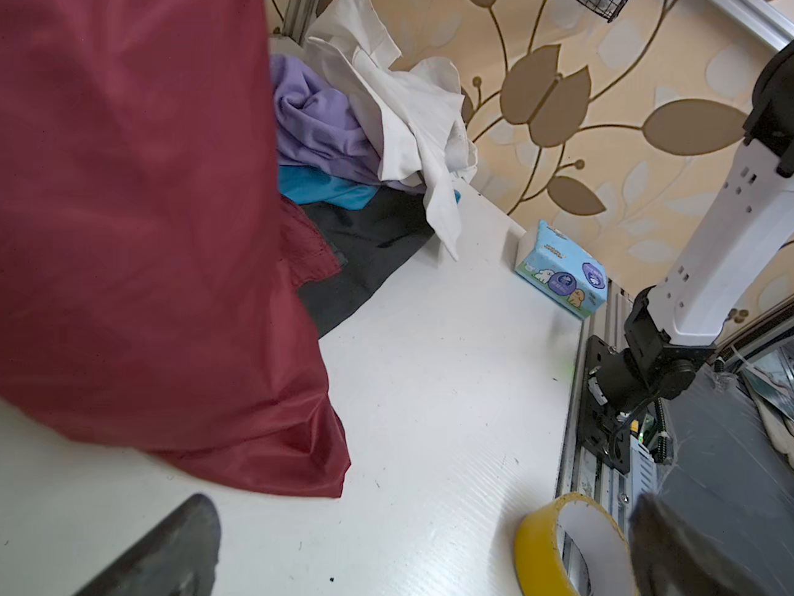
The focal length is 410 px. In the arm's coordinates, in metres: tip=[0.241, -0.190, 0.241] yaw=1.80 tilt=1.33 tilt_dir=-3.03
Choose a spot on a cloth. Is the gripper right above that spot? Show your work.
Cloth: at (306, 186)
Spot straight below the gripper: below the image
Offset right in the image ≈ -0.056 m
Offset up in the image ≈ 0.385 m
Image right, in the arm's axes = (cos(yaw), sin(yaw)) = (cos(1.80), sin(1.80)) = (-0.227, 0.974)
Image up, in the arm's axes = (-sin(yaw), cos(yaw)) = (-0.974, -0.227)
Move = offset right × image right + offset up × image up = -0.056 × (-0.227, 0.974) + 0.385 × (-0.974, -0.227) = (-0.362, -0.142) m
Goal = tip + move = (0.241, -0.190) + (-0.362, -0.142) = (-0.121, -0.332) m
Length of the move = √((-0.362)² + (-0.142)²) = 0.389 m
Lined up (within 0.02 m)? 0.389 ≥ 0.02, so no
